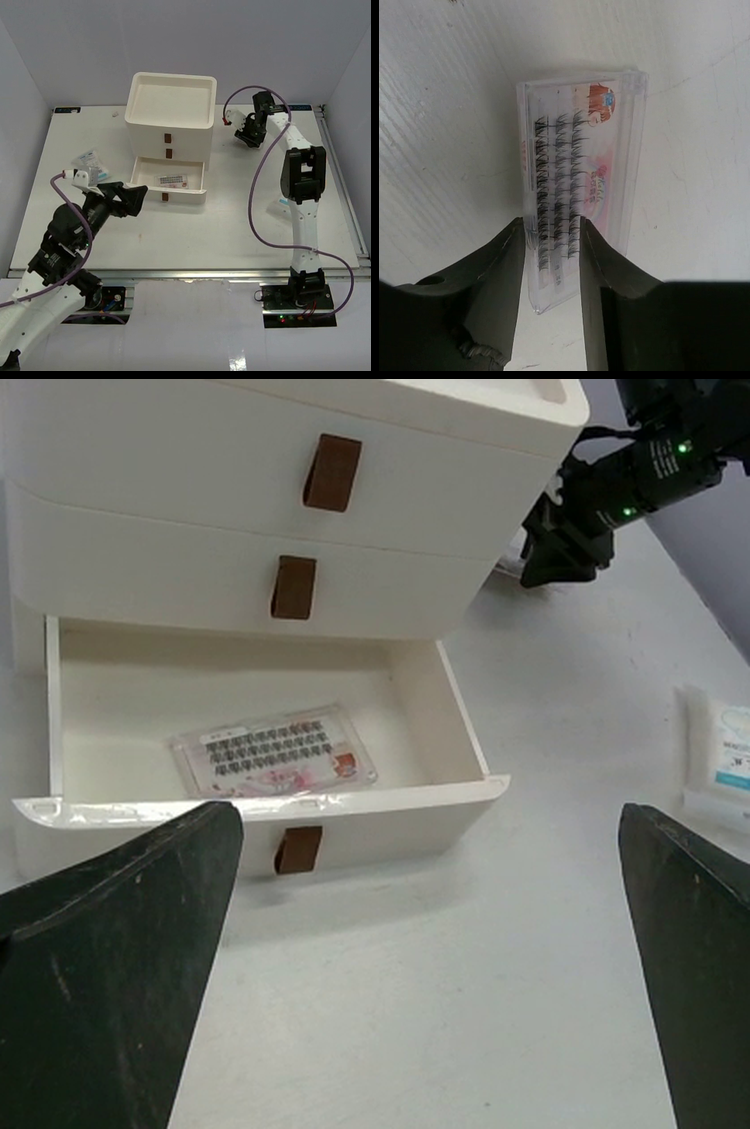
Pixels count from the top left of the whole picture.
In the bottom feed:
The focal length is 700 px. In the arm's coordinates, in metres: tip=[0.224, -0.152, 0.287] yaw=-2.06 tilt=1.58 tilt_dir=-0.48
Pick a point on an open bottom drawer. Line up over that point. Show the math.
Open bottom drawer: pixel (429, 796)
Spot straight below the gripper: (197, 1099)
Error right in the image ≈ 0.082 m
Error up in the image ≈ 0.153 m
Image right, in the arm's axes = (cos(yaw), sin(yaw)) = (cos(-2.06), sin(-2.06)) = (-0.470, -0.883)
Image up, in the arm's axes = (-sin(yaw), cos(yaw)) = (0.883, -0.470)
Move = error right · image right + error up · image up = 0.082 · (-0.470, -0.883) + 0.153 · (0.883, -0.470) = (0.097, -0.144) m
Goal = tip + move = (0.224, -0.152) + (0.097, -0.144) = (0.321, -0.296) m
Length of the move = √(0.097² + (-0.144)²) = 0.174 m
Lined up before moving (within 0.02 m)? 0.174 ≥ 0.02, so no
